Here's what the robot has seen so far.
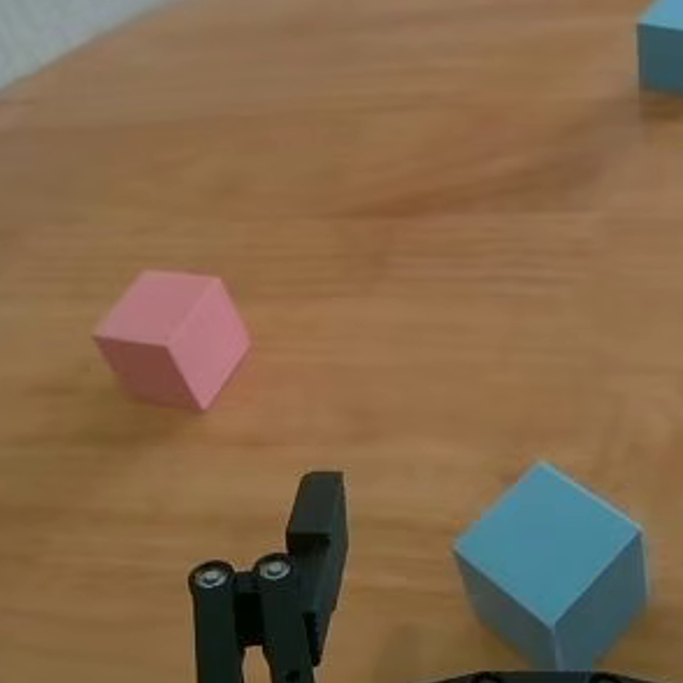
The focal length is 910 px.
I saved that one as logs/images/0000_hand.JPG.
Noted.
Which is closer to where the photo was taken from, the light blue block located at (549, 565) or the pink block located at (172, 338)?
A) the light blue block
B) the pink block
A

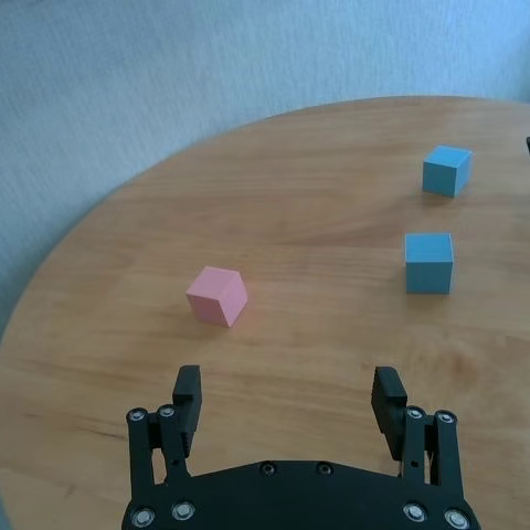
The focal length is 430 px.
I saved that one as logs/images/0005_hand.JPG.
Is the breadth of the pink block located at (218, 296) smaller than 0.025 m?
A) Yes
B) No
B

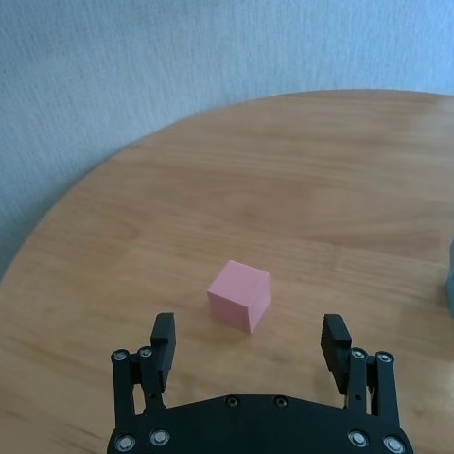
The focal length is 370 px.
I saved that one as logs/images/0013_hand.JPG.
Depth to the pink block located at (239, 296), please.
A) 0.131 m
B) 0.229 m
B

